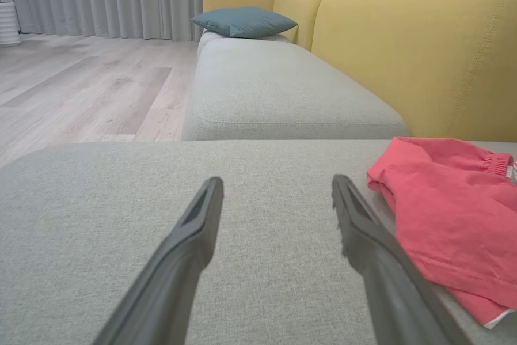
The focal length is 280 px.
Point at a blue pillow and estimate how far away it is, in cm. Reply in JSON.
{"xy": [246, 22], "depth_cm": 156.8}
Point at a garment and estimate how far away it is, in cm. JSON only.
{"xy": [479, 233], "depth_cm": 21.9}
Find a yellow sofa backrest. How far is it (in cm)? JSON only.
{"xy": [458, 46], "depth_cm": 61.6}
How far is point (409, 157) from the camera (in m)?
0.282
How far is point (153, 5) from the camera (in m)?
3.163
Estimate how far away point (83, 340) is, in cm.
17.8
